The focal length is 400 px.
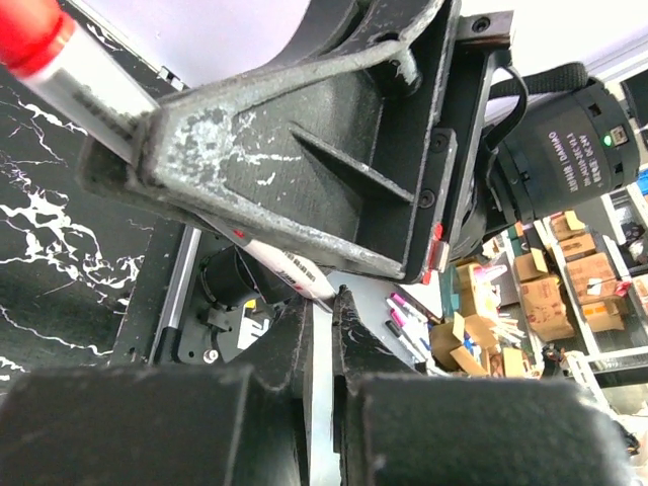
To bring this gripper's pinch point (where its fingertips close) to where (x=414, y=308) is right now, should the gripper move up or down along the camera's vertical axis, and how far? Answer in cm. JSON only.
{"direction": "down", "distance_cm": 11.0}

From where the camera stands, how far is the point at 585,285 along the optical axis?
3241mm

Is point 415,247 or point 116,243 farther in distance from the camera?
point 116,243

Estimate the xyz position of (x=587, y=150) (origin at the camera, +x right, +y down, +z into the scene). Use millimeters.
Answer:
(119, -44, 177)

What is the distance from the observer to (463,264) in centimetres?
281.0

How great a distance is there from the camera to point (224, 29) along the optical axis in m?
0.51

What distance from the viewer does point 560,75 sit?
18.2 cm

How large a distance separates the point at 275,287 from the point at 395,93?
0.874ft

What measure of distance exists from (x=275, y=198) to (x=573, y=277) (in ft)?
12.69

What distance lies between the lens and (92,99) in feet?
0.18

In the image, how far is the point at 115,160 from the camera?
0.221ft

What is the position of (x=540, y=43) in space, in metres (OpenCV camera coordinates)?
(0.319, -0.303, 0.579)

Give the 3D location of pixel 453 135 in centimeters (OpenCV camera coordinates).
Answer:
(4.0, -3.5, 12.2)

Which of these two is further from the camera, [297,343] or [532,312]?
[532,312]

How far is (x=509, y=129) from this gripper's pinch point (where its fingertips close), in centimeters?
11.6

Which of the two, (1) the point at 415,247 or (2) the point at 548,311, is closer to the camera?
(1) the point at 415,247

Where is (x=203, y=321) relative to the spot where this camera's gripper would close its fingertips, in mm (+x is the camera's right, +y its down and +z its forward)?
(-123, 57, 254)

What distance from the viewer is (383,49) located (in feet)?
0.33

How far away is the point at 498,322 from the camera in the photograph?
2.90 meters

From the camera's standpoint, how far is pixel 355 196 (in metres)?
0.11

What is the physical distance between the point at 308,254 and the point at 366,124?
0.150ft

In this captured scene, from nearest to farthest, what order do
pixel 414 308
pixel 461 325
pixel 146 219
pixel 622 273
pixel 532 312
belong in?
pixel 146 219 < pixel 414 308 < pixel 461 325 < pixel 622 273 < pixel 532 312

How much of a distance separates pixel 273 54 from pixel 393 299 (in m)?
0.48

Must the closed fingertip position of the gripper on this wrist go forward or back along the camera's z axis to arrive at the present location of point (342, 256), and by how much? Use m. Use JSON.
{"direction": "back", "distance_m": 0.053}

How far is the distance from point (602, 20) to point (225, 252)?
61.1 cm

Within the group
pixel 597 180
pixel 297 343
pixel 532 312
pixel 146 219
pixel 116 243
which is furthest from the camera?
pixel 532 312
